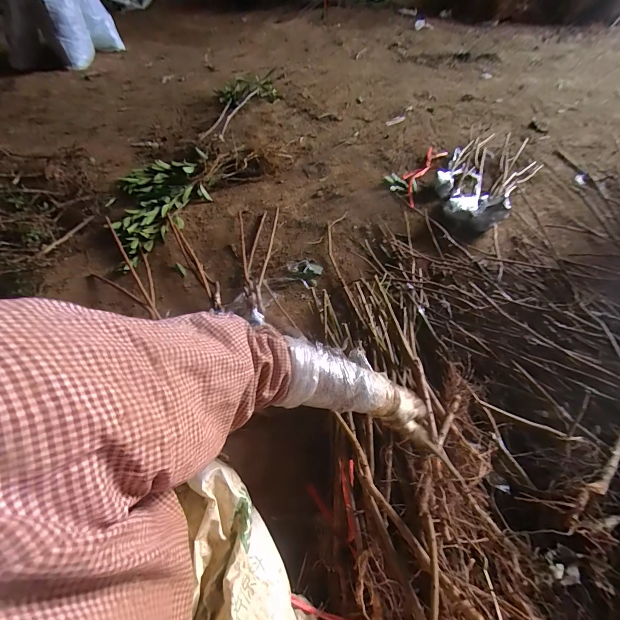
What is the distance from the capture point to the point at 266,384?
0.363 metres

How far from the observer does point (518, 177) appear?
4.373 ft

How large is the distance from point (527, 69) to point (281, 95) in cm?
146.4

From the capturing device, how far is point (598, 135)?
1.487m

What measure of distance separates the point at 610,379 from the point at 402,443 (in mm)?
484

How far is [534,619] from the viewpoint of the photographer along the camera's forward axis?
477mm

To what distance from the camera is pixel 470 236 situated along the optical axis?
1.182 meters

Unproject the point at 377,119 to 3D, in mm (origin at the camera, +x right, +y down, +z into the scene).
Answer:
(362, -1021, 1674)

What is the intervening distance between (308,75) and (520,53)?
133.7 cm

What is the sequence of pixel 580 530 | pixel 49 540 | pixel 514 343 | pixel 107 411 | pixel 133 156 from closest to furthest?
pixel 49 540 → pixel 107 411 → pixel 580 530 → pixel 514 343 → pixel 133 156

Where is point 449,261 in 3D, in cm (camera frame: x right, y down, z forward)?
(47.1, -16.4, 105.8)

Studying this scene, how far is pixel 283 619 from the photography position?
334 millimetres

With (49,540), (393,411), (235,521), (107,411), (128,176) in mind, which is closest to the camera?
(49,540)

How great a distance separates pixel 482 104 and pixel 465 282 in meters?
1.335

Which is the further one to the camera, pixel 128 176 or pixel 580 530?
pixel 128 176

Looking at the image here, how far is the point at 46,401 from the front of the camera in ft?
0.462

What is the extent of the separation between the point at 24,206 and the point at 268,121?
3.743 feet

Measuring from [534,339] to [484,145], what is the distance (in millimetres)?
1101

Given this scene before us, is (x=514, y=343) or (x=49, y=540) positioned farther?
(x=514, y=343)

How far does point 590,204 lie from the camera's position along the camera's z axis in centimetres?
110.7

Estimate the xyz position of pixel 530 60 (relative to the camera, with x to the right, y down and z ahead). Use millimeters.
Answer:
(1350, -1524, 1911)

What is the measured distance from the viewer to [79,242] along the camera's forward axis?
116.6 centimetres
